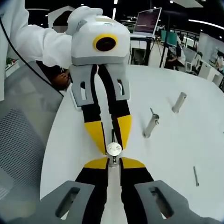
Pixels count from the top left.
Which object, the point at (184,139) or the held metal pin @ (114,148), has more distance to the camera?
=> point at (184,139)
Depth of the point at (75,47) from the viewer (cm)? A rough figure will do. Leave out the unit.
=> 9
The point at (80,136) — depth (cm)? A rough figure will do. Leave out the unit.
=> 20
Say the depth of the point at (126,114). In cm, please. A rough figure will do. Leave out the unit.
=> 13
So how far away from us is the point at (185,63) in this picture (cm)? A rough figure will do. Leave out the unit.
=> 159
